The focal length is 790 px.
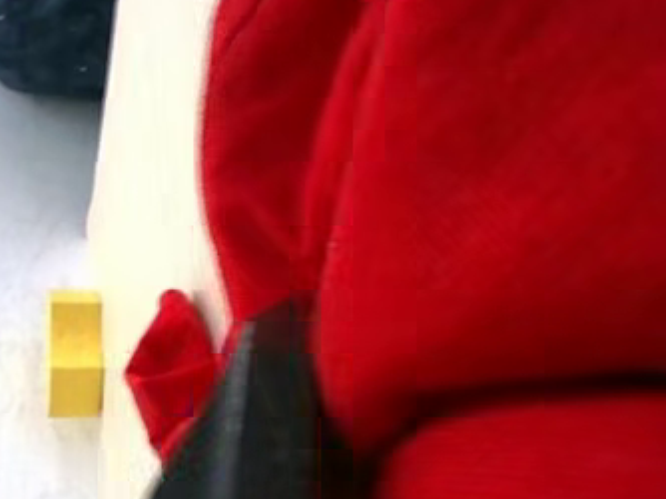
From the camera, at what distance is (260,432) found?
0.216 feet

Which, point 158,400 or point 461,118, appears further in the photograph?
point 158,400

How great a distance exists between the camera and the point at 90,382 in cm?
65.7

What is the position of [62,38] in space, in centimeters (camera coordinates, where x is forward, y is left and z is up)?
(84.5, 29.5, 23.0)

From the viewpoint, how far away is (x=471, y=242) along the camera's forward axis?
6.6 cm

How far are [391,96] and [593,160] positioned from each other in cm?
1.9

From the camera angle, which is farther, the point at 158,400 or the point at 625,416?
the point at 158,400

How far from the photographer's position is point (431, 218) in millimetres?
69

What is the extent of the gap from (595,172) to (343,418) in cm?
3.0

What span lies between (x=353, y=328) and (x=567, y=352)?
0.061 feet

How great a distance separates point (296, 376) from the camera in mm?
71

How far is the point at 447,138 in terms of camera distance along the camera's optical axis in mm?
69

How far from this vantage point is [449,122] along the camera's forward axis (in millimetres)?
70

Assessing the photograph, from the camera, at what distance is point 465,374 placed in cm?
6.7

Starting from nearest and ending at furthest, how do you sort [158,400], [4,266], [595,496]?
[595,496]
[158,400]
[4,266]

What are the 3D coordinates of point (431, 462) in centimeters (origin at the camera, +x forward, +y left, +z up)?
(6.6, -0.8, -1.8)

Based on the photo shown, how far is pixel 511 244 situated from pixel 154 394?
28.4 centimetres

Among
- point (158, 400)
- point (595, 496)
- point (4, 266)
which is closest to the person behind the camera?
point (595, 496)

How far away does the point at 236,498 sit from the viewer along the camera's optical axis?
62 millimetres

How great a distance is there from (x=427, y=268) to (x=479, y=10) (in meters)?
0.02

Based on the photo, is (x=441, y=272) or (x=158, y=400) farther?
(x=158, y=400)

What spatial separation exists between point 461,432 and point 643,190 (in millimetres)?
24

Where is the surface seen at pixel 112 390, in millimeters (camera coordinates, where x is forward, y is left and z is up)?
(623, 177, -113)
